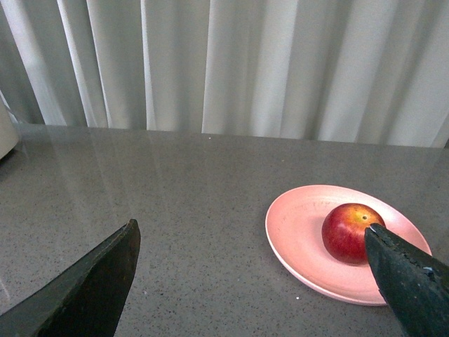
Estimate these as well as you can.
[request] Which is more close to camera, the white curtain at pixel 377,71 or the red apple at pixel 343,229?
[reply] The red apple is closest.
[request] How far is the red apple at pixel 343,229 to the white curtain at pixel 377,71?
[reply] Estimated: 43.9 cm.
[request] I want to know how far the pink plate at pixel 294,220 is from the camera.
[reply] Roughly 45.5 cm from the viewpoint.
